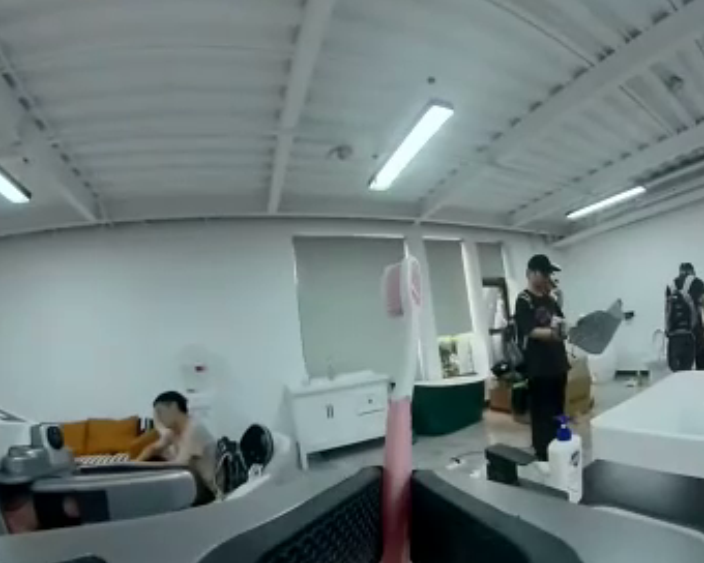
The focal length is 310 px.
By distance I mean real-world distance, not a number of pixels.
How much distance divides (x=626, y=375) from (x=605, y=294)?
137.0 cm

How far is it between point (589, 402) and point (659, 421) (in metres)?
2.232

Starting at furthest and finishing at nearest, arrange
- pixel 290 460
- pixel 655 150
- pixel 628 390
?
pixel 628 390 → pixel 655 150 → pixel 290 460

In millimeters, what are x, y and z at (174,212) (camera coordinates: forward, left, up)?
(3196, 1901, 763)

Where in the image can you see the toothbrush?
(400, 383)

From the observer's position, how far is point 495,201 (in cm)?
414.2

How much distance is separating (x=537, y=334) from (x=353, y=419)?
201.5cm

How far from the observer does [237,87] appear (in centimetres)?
198.3

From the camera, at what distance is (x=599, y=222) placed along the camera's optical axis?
4.027m

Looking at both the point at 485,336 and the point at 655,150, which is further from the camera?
the point at 485,336

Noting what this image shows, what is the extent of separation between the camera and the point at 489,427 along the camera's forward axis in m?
3.063

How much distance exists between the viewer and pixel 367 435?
3.046m

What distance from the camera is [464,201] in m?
4.113

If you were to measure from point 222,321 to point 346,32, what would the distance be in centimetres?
280.8

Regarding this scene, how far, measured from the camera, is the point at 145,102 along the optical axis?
1922 millimetres

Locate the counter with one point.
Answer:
[678, 499]

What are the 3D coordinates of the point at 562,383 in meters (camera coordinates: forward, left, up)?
(1.884, -1.531, -0.734)

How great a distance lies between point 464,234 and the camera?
4575 mm

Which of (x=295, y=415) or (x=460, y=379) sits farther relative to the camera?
(x=460, y=379)
